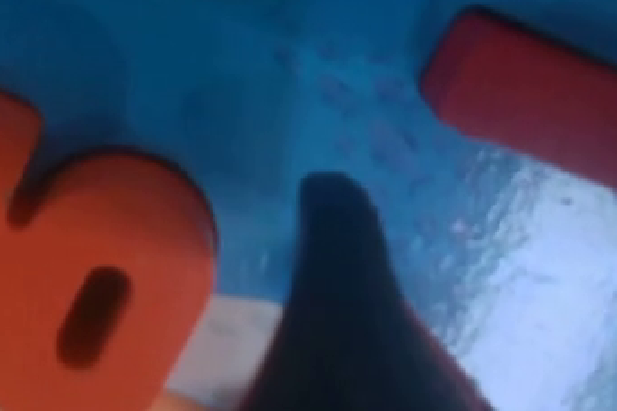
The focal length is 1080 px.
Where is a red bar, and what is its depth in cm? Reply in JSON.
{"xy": [571, 106], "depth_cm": 13.0}
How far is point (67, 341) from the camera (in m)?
0.146
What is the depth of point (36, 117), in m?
0.141
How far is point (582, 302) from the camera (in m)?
0.146
